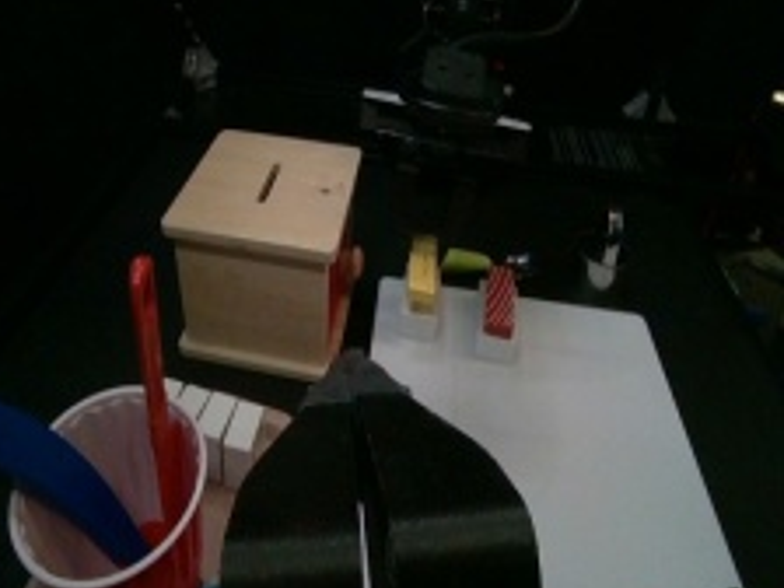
Would the wooden box near (x=267, y=264) have to move rightward in the picture to reach its centre?
Answer: yes
After the wrist spins the camera 180 degrees about its viewing axis, where does the white cutting board near (x=586, y=425) appear, left or right?
Answer: left
